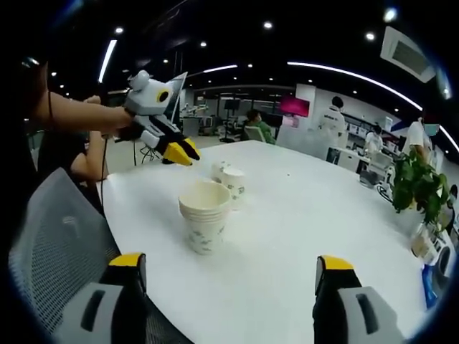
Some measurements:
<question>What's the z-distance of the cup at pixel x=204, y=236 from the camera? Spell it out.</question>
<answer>twenty-one centimetres</answer>
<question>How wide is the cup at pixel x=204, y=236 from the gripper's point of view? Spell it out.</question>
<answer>six centimetres</answer>
